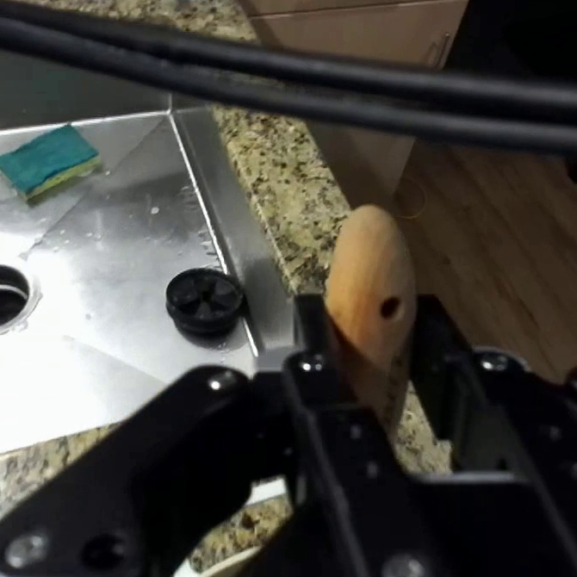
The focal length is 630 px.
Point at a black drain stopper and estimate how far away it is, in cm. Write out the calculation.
Location: (205, 298)
Edge pixels: (166, 301), (243, 301)
Size in pixels = 243 − 166 = 77 px
Real size ≈ 8.3 cm
Depth = focal length × real size ÷ size in pixels = 630 × 8.3 ÷ 77 = 67.9 cm
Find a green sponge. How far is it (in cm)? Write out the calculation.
Location: (56, 158)
Edge pixels: (8, 180), (87, 143)
Size in pixels = √((87 − 8)² + (180 − 143)²) = 87 px
Real size ≈ 11.1 cm
Depth = focal length × real size ÷ size in pixels = 630 × 11.1 ÷ 87 = 80.4 cm
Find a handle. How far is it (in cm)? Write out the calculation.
Location: (369, 282)
Edge pixels: (328, 312), (414, 322)
Size in pixels = √((414 − 328)² + (322 − 312)²) = 87 px
Real size ≈ 2.1 cm
Depth = focal length × real size ÷ size in pixels = 630 × 2.1 ÷ 87 = 15.2 cm
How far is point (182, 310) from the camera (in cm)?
67.8
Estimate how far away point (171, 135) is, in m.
0.869
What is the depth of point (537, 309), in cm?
165.1
